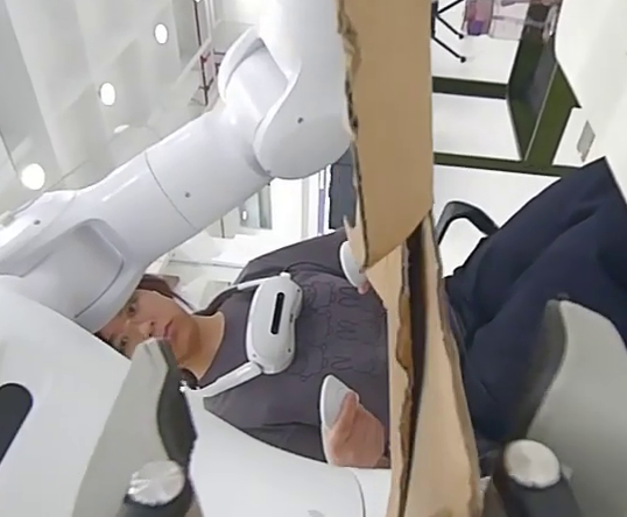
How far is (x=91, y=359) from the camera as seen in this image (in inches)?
16.47

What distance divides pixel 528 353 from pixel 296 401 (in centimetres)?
37.0

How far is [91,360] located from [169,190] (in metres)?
0.180

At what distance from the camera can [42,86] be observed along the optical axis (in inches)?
212.39

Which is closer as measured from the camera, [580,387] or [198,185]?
[580,387]

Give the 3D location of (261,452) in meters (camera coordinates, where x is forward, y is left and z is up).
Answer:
(0.441, 0.046, -0.157)

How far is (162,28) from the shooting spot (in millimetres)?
6989

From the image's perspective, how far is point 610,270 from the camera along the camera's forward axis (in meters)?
0.639

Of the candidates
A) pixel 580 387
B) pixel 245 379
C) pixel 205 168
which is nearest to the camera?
pixel 580 387

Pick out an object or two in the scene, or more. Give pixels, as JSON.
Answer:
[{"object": "carton", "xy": [384, 39]}]

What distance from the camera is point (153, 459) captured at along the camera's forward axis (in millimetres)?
95

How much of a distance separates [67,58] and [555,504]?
6.352 meters

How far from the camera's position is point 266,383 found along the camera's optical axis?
2.952ft

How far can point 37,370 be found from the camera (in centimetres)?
38.1

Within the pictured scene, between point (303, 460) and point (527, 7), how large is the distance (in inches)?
38.31

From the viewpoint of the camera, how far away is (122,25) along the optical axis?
20.862 feet

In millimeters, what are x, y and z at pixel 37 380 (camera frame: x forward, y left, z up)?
(377, 188, -81)
